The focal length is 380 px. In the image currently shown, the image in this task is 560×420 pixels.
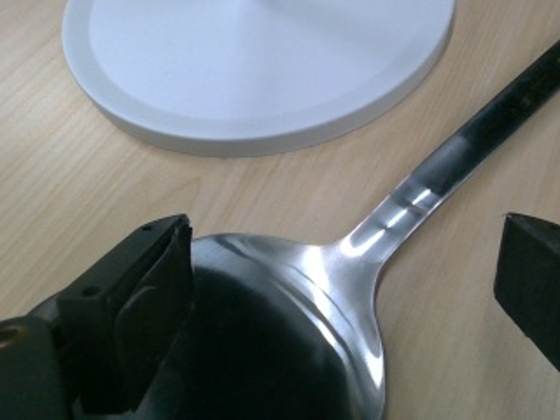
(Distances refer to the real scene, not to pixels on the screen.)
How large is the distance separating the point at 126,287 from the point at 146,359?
0.051ft

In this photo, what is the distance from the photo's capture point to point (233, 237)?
0.436 ft

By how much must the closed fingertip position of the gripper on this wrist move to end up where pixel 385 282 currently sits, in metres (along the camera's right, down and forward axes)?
(0.021, 0.019, 0.026)

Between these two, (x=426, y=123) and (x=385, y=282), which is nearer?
(x=385, y=282)

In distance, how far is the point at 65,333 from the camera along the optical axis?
6.5 cm

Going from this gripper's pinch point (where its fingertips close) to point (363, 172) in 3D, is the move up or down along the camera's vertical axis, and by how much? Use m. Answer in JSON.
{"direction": "up", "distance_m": 0.024}

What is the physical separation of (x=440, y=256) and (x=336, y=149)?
6.3cm

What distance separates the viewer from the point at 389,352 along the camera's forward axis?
0.13m

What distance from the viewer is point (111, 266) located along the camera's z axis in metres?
0.07

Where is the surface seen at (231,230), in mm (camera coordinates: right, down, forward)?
(-19, 8, 159)

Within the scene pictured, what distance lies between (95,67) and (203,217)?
100mm

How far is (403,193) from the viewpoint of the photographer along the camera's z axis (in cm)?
14.2

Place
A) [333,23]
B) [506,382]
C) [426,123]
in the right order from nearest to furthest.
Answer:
[506,382]
[426,123]
[333,23]

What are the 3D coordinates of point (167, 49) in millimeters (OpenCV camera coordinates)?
(-56, -81, 195)

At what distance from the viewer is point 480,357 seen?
123 mm

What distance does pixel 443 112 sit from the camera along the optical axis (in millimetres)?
168

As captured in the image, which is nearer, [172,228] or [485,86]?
[172,228]

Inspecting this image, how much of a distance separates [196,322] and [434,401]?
0.265ft

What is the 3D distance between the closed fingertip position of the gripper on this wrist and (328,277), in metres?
0.03

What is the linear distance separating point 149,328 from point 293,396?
2.47 inches

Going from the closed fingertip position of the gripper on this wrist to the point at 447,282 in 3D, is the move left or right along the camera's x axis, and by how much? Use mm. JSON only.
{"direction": "right", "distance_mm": 43}

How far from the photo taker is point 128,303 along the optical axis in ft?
0.23

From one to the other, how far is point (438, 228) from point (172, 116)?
0.12 metres

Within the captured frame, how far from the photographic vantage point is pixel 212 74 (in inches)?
7.22

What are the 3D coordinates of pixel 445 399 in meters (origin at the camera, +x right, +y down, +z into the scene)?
(0.054, 0.062, 0.119)

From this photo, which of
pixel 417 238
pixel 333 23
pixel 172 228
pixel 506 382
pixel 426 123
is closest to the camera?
pixel 172 228

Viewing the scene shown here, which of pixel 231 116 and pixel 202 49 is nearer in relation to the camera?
pixel 231 116
